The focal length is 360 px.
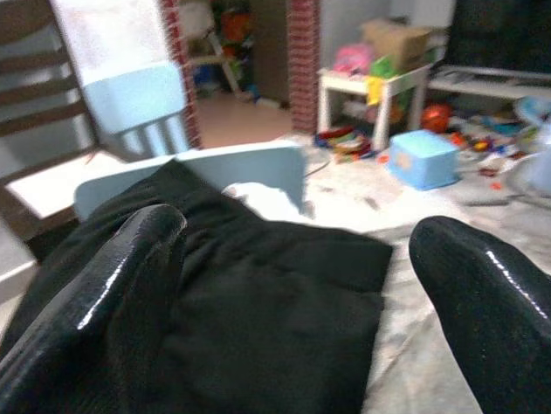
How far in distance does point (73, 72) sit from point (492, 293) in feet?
4.121

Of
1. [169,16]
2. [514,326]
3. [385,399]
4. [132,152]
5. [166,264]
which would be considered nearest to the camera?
[514,326]

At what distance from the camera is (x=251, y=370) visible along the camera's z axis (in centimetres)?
26.0

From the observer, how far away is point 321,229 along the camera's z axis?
40.4cm

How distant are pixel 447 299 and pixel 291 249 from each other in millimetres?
280

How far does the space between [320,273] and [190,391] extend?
14.4 cm

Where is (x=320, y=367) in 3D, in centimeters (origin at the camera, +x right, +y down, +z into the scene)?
(3.3, 11.8, 26.2)

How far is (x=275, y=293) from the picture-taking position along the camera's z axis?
0.309m

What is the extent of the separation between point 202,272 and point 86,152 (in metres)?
0.945

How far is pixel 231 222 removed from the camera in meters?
0.401

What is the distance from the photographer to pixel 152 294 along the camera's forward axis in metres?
0.077

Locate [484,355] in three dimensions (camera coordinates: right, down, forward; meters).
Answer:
(0.042, 0.030, 0.071)

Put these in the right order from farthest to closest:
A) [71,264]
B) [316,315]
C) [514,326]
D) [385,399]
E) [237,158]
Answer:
[385,399], [237,158], [71,264], [316,315], [514,326]

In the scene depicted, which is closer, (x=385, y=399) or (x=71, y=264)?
(x=71, y=264)

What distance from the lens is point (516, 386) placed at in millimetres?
63

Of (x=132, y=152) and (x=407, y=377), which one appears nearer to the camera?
(x=407, y=377)

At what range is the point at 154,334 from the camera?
0.266ft

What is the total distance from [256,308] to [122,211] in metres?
0.218

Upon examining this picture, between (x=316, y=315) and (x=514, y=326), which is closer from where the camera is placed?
(x=514, y=326)

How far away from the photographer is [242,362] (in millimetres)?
264

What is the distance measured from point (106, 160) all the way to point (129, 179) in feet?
1.888

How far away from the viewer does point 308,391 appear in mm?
253

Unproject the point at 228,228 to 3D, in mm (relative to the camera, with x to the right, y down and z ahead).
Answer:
(-51, 23, 389)
